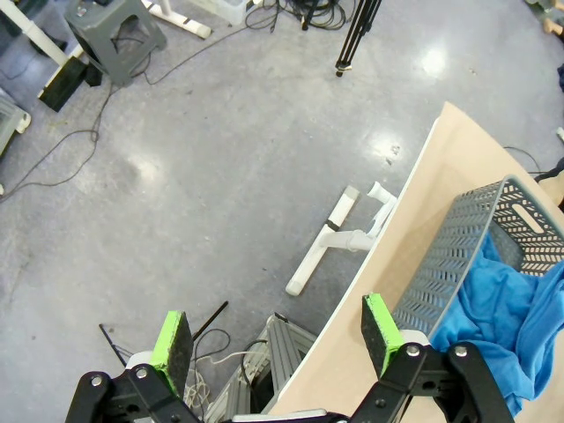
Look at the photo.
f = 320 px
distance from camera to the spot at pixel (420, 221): 0.46 m.
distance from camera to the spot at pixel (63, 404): 1.18 m.
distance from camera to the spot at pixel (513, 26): 1.52 m.
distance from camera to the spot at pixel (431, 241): 0.46 m.
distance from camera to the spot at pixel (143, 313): 1.25 m.
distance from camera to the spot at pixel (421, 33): 1.43 m.
